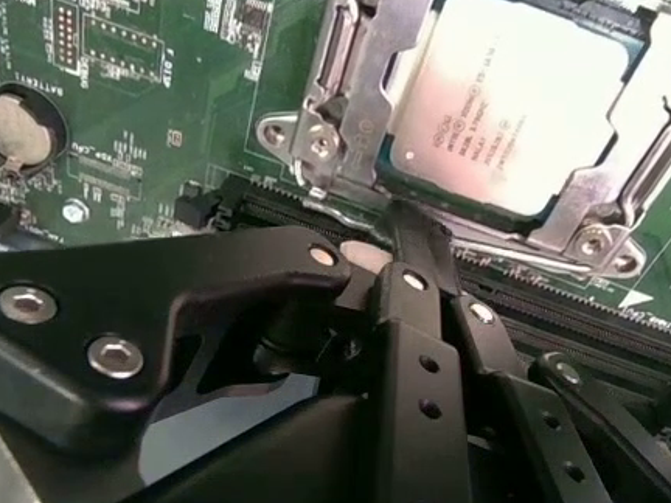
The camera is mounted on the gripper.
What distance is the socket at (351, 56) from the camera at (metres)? 0.135m
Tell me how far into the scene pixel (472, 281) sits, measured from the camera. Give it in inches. 6.4in
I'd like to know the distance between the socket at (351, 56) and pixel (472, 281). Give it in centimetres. 6.6cm
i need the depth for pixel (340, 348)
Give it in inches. 4.6in
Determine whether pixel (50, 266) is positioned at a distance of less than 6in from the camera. yes
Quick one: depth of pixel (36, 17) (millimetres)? 154mm
